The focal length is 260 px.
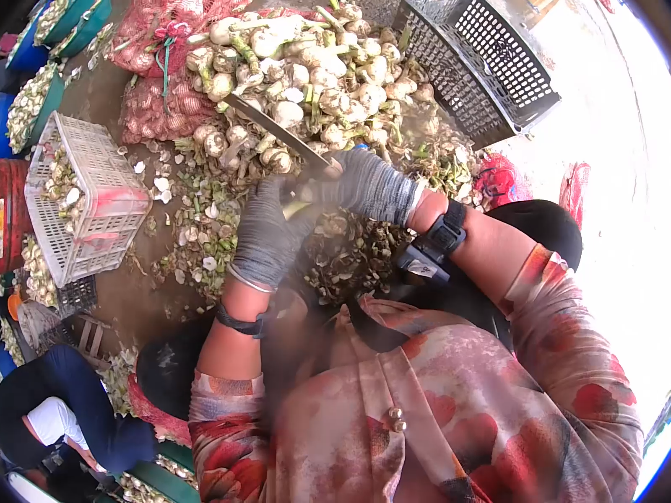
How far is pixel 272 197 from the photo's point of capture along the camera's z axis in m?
0.285

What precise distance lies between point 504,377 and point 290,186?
31.6 centimetres

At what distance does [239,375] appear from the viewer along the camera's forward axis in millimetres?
264

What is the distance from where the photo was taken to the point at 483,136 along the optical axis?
1.778 feet

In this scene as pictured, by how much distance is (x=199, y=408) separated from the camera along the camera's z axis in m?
0.235

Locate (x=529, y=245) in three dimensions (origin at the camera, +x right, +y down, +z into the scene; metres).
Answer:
(0.217, -0.008, 0.228)

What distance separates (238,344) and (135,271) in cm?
73.5

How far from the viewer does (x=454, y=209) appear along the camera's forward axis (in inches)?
9.86

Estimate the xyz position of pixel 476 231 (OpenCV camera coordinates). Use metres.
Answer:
(0.149, -0.022, 0.243)

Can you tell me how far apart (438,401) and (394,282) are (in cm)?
54.5

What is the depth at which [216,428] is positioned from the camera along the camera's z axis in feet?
0.735

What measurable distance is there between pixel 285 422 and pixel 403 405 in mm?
118

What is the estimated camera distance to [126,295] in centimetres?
71.3

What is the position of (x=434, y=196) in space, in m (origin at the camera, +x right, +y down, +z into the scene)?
(0.105, -0.059, 0.256)

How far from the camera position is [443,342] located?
219mm

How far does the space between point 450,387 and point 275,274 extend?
21.2 centimetres

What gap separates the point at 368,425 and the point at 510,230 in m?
0.241

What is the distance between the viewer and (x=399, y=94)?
52.7cm
